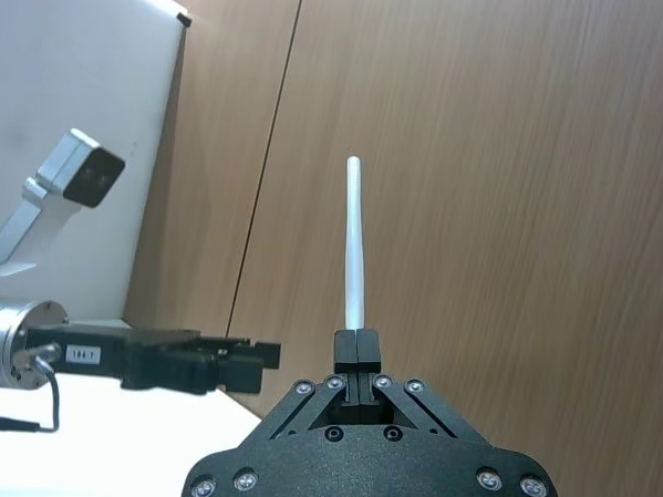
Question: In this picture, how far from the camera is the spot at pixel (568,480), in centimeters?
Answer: Close to 40.2 centimeters.

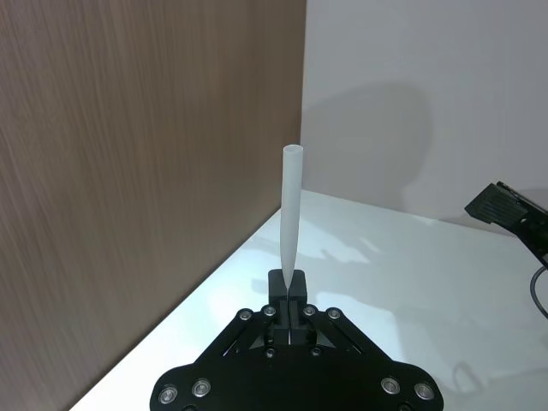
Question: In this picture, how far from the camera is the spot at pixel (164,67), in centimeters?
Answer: Close to 35.8 centimeters.

